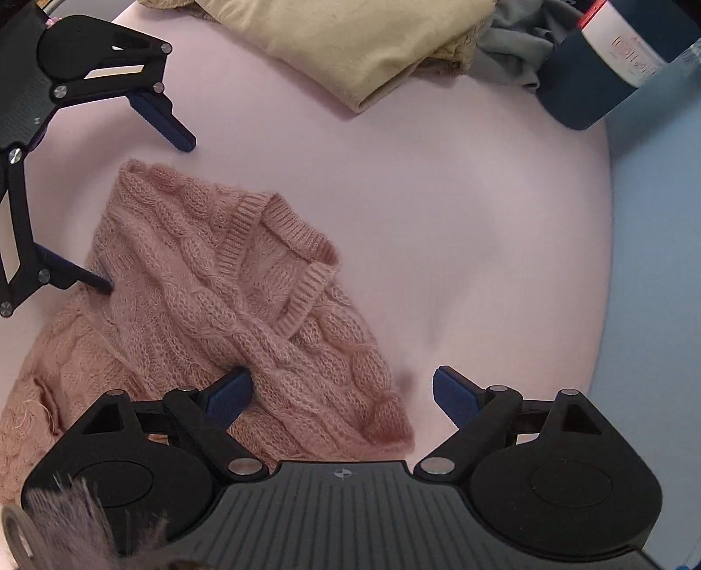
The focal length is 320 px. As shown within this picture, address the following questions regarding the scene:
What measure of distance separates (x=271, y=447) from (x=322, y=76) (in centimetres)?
22.8

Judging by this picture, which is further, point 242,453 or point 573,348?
point 573,348

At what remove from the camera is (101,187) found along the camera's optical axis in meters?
0.191

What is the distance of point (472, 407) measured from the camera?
100 mm

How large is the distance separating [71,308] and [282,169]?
165mm

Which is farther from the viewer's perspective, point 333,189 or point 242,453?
point 333,189

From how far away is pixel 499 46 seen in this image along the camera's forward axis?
17.9 centimetres

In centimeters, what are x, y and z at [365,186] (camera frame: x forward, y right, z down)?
(18.5, 1.4, -6.3)

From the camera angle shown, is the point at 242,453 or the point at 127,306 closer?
the point at 242,453

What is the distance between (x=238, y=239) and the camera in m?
0.161

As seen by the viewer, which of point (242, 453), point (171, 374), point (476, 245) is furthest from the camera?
point (476, 245)

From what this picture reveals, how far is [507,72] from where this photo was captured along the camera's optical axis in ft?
0.644

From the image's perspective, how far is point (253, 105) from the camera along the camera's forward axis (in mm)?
198

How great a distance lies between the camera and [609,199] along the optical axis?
192 millimetres

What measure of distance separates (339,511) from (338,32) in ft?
0.848

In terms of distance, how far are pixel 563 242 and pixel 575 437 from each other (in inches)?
7.03

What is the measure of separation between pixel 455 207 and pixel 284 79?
0.154 metres

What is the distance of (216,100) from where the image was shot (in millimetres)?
198

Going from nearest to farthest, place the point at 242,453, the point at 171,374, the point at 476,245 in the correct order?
the point at 242,453 → the point at 171,374 → the point at 476,245

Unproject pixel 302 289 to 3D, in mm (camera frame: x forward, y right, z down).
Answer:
(158, -19, -2)

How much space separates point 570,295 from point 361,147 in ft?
0.556

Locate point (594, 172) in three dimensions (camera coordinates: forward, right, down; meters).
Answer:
(0.194, 0.207, -0.099)

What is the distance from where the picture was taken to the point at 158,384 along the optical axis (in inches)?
5.48
